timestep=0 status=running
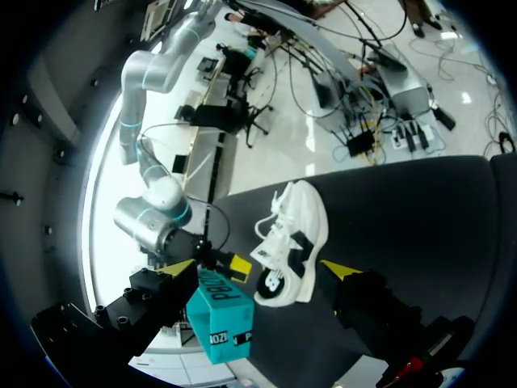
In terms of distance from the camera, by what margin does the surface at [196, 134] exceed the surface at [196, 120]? 3.0 feet
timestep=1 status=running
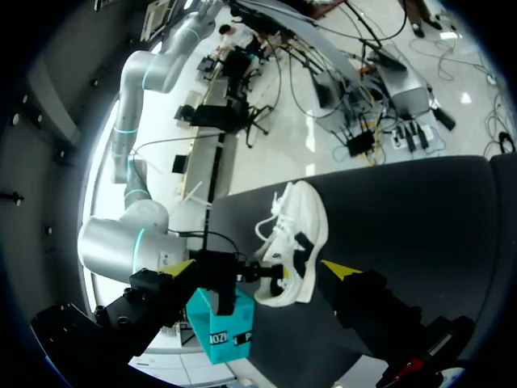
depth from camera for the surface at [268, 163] 6.4 feet
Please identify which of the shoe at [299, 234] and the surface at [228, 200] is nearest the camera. the shoe at [299, 234]
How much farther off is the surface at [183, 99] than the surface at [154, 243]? 9.1 feet
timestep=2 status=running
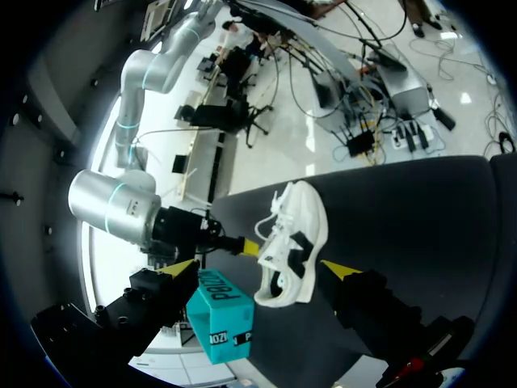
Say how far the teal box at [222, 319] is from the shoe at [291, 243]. 1.2 feet
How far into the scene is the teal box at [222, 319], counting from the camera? 1.4 feet
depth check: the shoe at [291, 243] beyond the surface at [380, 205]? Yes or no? yes
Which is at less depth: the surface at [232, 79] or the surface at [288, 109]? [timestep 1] the surface at [288, 109]
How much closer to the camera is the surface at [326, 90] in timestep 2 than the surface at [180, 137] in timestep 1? 6.7 feet
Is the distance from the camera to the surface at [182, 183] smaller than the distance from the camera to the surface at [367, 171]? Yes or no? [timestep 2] no
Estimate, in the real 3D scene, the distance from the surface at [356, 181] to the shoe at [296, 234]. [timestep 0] 0.5 feet
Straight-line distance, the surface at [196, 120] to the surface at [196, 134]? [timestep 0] 3.3 feet
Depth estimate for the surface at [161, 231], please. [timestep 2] 0.8 feet
